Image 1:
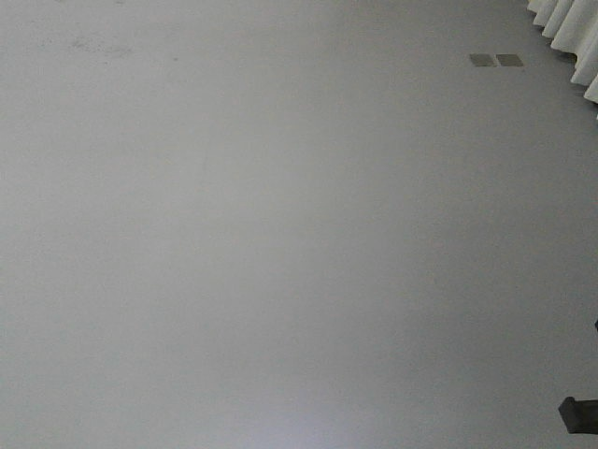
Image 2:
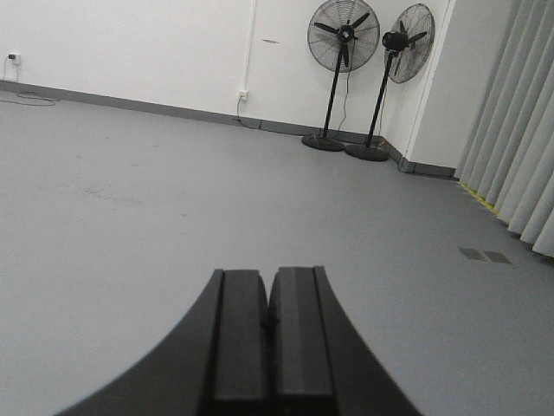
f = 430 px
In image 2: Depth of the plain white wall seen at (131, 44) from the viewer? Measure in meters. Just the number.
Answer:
3.83
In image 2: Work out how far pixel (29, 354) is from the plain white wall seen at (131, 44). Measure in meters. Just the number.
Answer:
3.17
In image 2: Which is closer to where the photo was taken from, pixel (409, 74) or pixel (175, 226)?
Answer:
pixel (175, 226)
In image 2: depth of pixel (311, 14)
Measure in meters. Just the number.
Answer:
3.71
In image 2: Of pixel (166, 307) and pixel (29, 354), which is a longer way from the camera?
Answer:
pixel (166, 307)
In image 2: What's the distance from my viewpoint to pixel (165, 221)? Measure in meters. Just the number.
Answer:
2.11
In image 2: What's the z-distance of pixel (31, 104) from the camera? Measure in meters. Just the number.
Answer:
3.69
